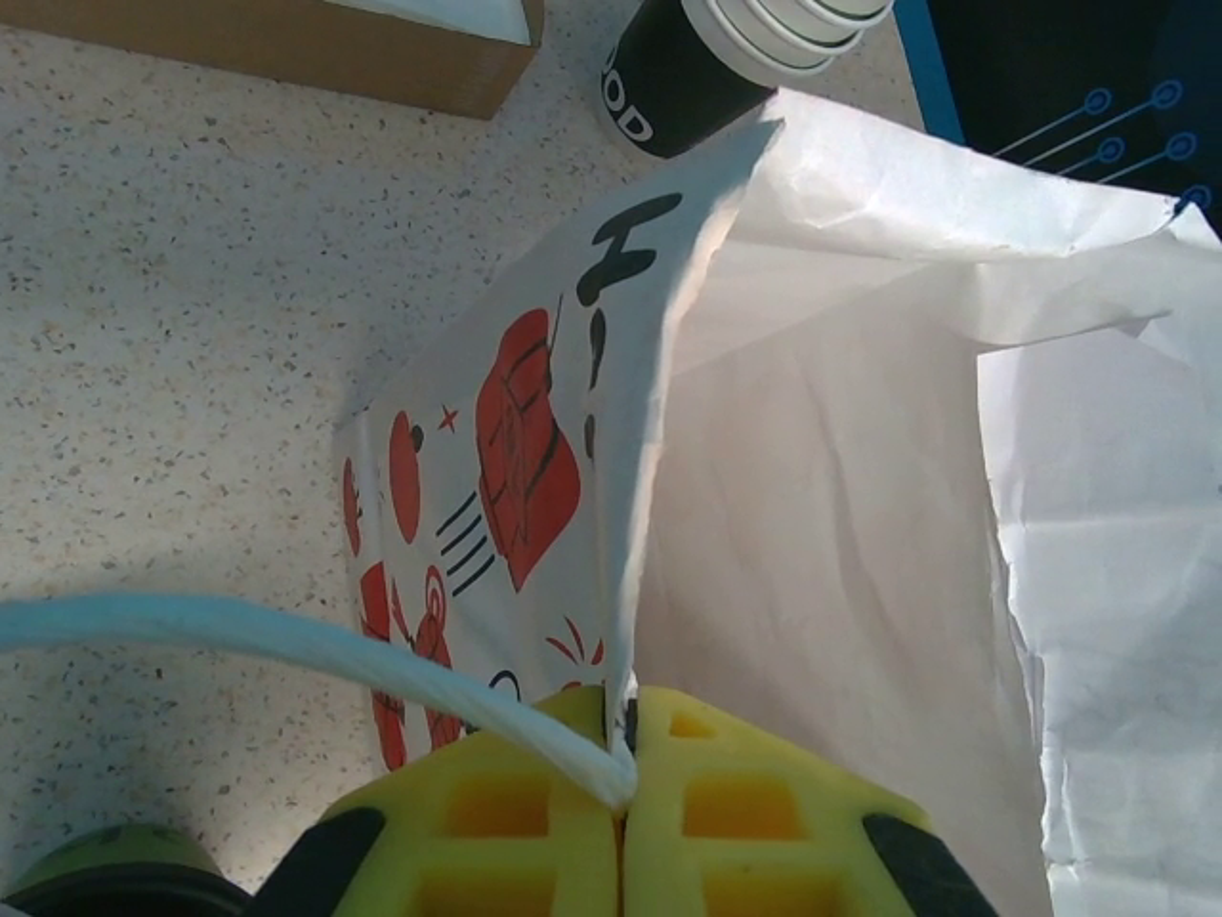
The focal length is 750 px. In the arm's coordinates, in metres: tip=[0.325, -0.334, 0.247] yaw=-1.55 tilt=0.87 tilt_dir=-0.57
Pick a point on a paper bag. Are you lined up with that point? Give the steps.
Paper bag: pixel (527, 491)
Spot straight below the gripper: (293, 657)
Gap right in the picture ≈ -0.007 m (measured parallel to the ground, though from here the point appears right of the landing spot)
Gap up in the picture ≈ 0.031 m
Picture right, in the arm's axes = (cos(yaw), sin(yaw)) = (cos(-1.55), sin(-1.55)) = (0.021, -1.000)
Picture up, in the arm's axes = (-sin(yaw), cos(yaw)) = (1.000, 0.021)
Move = gap right × picture right + gap up × picture up = -0.007 × (0.021, -1.000) + 0.031 × (1.000, 0.021) = (0.031, 0.008) m
Goal = tip + move = (0.325, -0.334) + (0.031, 0.008) = (0.356, -0.326) m
Distance to move = √(0.031² + 0.008²) = 0.032 m
Lined up (within 0.02 m)? 0.032 ≥ 0.02, so no
